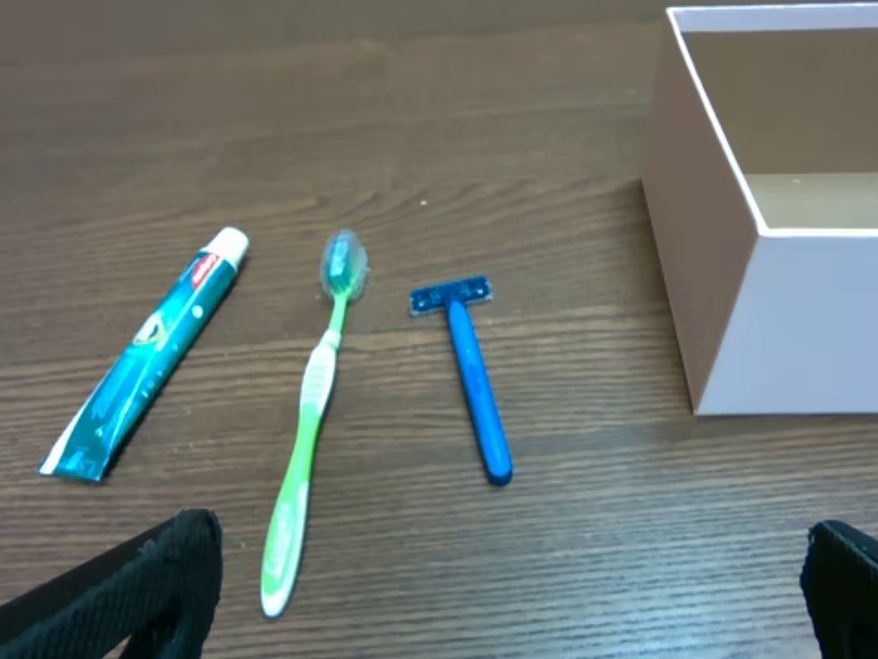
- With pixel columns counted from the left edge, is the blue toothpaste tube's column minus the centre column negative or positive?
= negative
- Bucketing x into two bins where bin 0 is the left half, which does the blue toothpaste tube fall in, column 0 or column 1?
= column 0
